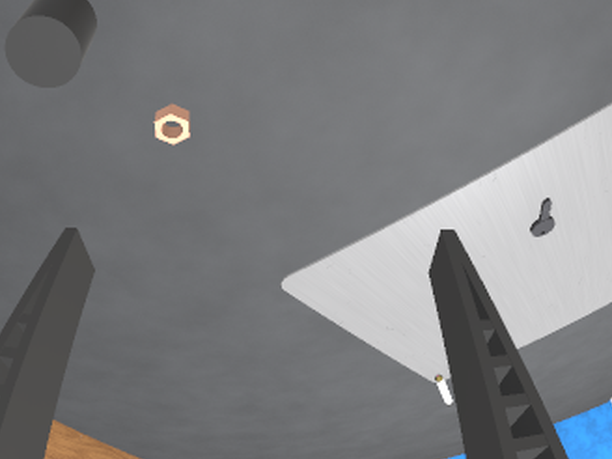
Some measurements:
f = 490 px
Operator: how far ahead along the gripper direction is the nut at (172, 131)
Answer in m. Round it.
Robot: 0.11
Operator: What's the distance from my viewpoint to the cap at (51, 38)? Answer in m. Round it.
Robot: 0.16
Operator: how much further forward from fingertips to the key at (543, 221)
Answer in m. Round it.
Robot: 0.15
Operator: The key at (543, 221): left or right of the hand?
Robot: right
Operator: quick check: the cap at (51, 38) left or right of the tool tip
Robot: left
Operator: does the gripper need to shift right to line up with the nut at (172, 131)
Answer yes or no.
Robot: No
